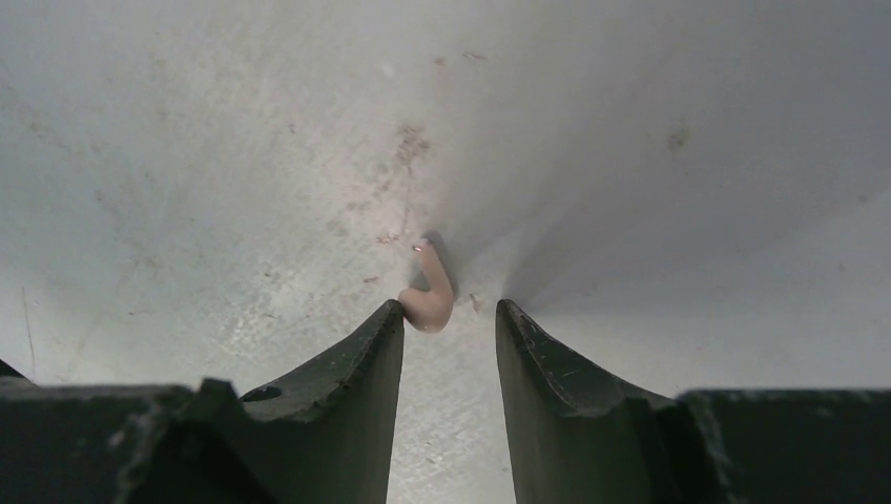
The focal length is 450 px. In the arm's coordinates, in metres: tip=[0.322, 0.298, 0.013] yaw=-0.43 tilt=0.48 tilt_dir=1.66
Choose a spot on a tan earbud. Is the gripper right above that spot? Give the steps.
Tan earbud: pixel (428, 305)
Going straight down, the gripper lands at: (447, 305)
Gap right in the image: about -0.007 m
Gap up in the image: about -0.001 m
Image right, in the arm's axes = (cos(yaw), sin(yaw)) = (cos(-0.43), sin(-0.43)) = (0.909, -0.417)
Image up, in the arm's axes = (-sin(yaw), cos(yaw)) = (0.417, 0.909)
Move = gap right * image right + gap up * image up = -0.007 * (0.909, -0.417) + (-0.001) * (0.417, 0.909) = (-0.007, 0.002) m
Goal = tip + move = (0.322, 0.298) + (-0.007, 0.002) = (0.315, 0.300) m
Length of the move = sqrt((-0.007)^2 + 0.002^2) = 0.007 m
Lined up (within 0.02 m)? 0.007 < 0.02, so yes
